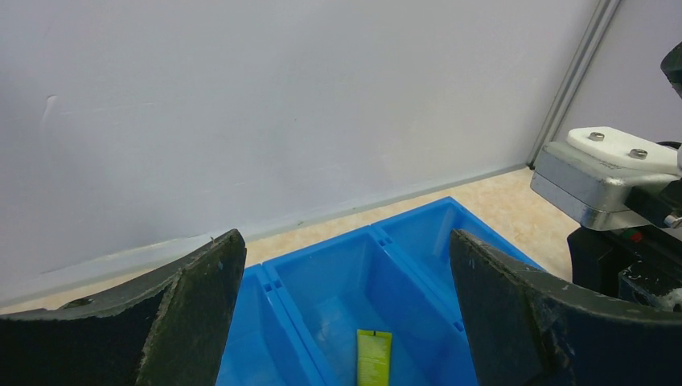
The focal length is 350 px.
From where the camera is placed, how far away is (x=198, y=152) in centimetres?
50.0

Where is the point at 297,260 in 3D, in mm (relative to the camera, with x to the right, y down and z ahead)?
(-59, 81, 415)

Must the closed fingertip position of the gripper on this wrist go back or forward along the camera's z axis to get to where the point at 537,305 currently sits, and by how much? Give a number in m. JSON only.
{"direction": "back", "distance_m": 0.069}

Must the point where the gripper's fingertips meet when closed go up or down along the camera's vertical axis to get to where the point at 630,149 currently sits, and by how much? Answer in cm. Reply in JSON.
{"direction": "up", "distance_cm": 3.7}

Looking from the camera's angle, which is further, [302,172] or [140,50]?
[302,172]

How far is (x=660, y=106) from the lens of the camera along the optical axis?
0.672 metres

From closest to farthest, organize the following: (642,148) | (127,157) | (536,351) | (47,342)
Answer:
(47,342) → (536,351) → (642,148) → (127,157)

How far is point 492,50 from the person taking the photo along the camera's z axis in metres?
0.647

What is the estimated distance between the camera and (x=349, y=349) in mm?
441

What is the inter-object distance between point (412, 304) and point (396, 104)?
35.5 centimetres

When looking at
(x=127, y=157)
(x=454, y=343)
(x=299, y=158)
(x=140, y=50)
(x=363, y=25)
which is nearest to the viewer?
(x=454, y=343)

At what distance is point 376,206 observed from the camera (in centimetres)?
71.1

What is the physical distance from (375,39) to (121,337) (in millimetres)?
535

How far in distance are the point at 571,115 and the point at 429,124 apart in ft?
1.304

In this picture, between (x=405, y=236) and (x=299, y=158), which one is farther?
(x=299, y=158)

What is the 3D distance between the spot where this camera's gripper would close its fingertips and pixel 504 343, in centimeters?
7.2

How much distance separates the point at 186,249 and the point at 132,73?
0.924 feet

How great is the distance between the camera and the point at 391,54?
0.554 metres

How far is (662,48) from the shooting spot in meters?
0.650

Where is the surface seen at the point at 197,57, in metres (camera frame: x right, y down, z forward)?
(-0.186, -0.169, 0.430)

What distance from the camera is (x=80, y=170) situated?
17.35 inches

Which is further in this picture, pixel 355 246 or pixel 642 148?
pixel 355 246

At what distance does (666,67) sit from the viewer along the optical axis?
0.171 meters

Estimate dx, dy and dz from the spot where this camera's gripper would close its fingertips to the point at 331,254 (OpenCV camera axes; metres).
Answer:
(-0.019, 0.059, 0.295)

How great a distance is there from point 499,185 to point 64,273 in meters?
0.825

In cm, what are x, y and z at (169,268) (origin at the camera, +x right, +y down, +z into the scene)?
(-5.2, 2.2, 10.1)

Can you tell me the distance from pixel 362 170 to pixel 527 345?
590 millimetres
